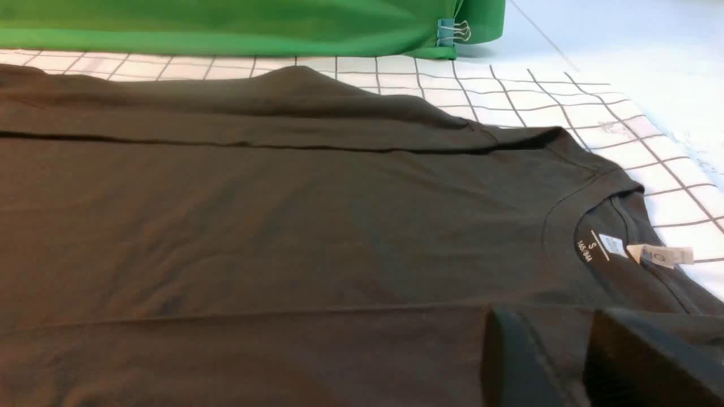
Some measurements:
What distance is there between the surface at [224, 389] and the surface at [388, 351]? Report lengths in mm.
Somewhere around 87 mm.
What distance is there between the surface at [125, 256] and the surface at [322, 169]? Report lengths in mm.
Somewhere around 164 mm.
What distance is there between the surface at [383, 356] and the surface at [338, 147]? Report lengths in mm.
Somewhere around 225 mm.
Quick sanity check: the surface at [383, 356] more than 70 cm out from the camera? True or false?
false
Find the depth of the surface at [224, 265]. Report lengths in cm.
The surface at [224, 265] sits about 32.6 cm away.
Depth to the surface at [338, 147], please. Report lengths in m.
It's about 0.453 m away.
